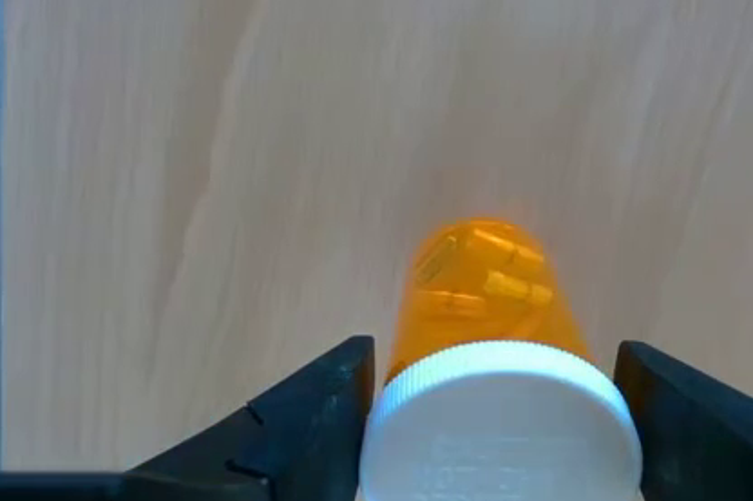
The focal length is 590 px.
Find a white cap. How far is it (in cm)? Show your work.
Pixel: (504, 453)
Endpoints: (362, 455), (639, 455)
Span in pixels = 639 - 362 = 277 px
Actual span ≈ 4.1 cm
Distance = focal length × actual span / span in pixels = 590 × 4.1 / 277 = 8.7 cm
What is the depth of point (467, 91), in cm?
16.9
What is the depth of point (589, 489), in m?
0.09
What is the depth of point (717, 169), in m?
0.31
